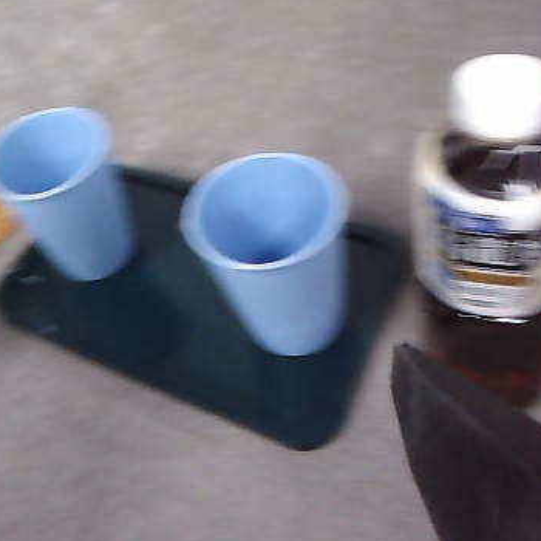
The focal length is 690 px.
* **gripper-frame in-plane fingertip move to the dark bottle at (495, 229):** right 4.8 inches, then down 1.4 inches
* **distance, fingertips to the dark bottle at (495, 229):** 7.5 inches
